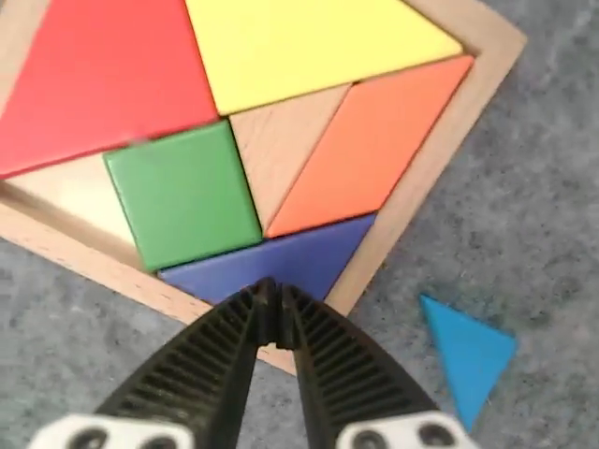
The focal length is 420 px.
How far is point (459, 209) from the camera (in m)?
0.136
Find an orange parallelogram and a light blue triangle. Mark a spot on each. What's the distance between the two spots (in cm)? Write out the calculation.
Orange parallelogram: at (374, 140), depth ≈ 11.9 cm
Light blue triangle: at (469, 351), depth ≈ 13.7 cm
Difference in the image plane ≈ 7.3 cm
Depth difference = 13.7 − 11.9 = 1.8 cm
Total distance = √(difference in the image plane² + depth difference²) = √(7.3² + 1.8²) = 7.5 cm
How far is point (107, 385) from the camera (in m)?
0.142
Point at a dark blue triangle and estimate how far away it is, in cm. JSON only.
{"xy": [270, 262], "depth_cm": 12.5}
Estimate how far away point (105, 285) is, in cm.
12.5
